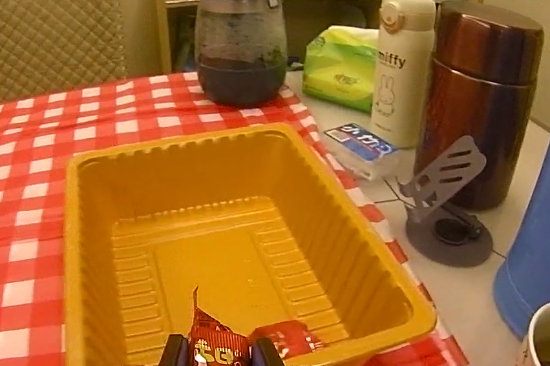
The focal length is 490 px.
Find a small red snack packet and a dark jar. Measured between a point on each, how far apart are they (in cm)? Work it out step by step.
Small red snack packet: pixel (218, 355), depth ≈ 13.1 cm
Dark jar: pixel (240, 45), depth ≈ 58.2 cm
Gap across the image ≈ 27.3 cm
Depth gap = 58.2 − 13.1 = 45.1 cm
Straight-line distance = √(gap across the image² + depth gap²) = √(27.3² + 45.1²) = 52.7 cm
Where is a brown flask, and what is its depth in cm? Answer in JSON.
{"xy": [479, 97], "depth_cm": 38.2}
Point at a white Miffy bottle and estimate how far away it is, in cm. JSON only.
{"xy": [402, 64], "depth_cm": 48.1}
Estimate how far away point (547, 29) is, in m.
0.883
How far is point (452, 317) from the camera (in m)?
0.344
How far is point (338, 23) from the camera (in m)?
1.254
